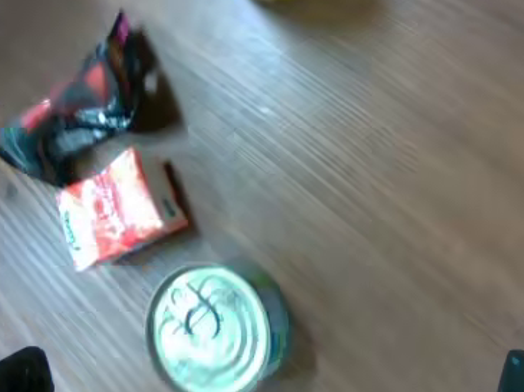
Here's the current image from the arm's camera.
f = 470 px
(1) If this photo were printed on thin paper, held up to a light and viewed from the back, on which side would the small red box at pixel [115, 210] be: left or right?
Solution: right
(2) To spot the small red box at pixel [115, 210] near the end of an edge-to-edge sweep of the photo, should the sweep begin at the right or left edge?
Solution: right
